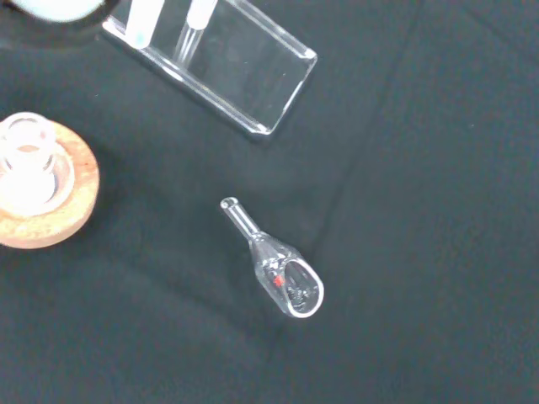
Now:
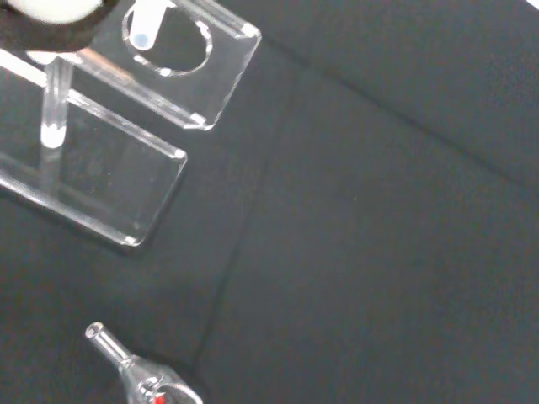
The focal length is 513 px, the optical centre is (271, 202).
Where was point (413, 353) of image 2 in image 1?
[520, 281]
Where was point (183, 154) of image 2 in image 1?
[313, 54]
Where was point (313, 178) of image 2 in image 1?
[435, 96]
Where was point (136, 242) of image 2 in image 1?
[265, 132]
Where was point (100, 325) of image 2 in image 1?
[235, 200]
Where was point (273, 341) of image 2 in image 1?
[386, 246]
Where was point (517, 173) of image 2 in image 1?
out of view
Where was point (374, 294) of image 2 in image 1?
[486, 219]
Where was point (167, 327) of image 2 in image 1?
[290, 215]
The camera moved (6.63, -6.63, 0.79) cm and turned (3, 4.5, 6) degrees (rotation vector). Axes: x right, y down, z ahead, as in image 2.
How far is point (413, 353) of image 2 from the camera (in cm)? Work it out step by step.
In image 1: (520, 281)
Lens distortion: small
With the camera's turn undone = (520, 281) rotated by (-3, -4.5, -6) degrees = (482, 282)
Disparity in y = 282 - 353 = -71 px
Pixels from centre = 282 - 202 = 80 px
Depth = (focal length * move down - pixels from centre * move ahead) / disparity = (513 * (-6.63) - 80 * 0.79) / (-71) = (-3401.19 - 63.2) / (-71) = -3464.39 / (-71) = 48.8 cm
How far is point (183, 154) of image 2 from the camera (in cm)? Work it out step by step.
In image 1: (313, 54)
Lens distortion: small
With the camera's turn undone = (313, 54) rotated by (-3, -4.5, -6) degrees = (258, 82)
Disparity in x = 258 - 183 = 75 px
Pixels from centre = 258 - 271 = -13 px
Depth = (focal length * move right - pixels from centre * move ahead) / disparity = (513 * 6.63 - (-13) * 0.79) / 75 = (3401.19 - (-10.27)) / 75 = 3411.46 / 75 = 45.5 cm
